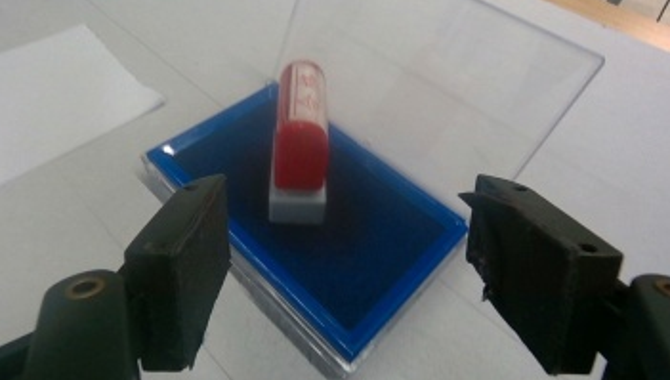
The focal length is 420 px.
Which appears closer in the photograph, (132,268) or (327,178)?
(132,268)

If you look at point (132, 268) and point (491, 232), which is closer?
point (132, 268)

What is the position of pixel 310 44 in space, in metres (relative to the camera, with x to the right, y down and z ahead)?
(-0.015, -0.089, 0.251)

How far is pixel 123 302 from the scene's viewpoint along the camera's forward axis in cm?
6.2

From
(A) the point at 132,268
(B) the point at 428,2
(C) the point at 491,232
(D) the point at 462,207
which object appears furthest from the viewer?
(D) the point at 462,207

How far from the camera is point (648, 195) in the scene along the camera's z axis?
0.239 m

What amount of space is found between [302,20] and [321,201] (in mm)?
127

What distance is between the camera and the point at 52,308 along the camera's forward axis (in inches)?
2.35

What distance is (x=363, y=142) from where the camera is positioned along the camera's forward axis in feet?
0.773

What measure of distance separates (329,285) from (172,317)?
0.100 meters

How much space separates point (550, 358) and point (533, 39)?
0.131 m

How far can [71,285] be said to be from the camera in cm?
6.5

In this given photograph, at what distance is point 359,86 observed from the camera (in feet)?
0.809

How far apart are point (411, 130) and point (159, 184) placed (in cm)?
14.0

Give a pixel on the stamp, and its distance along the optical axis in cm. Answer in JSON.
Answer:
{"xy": [300, 144], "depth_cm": 14.7}

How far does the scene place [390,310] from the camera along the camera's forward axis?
0.161 metres

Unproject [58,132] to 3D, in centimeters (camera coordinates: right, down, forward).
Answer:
(-15.0, -3.1, 21.5)

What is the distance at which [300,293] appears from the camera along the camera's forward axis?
16.2cm
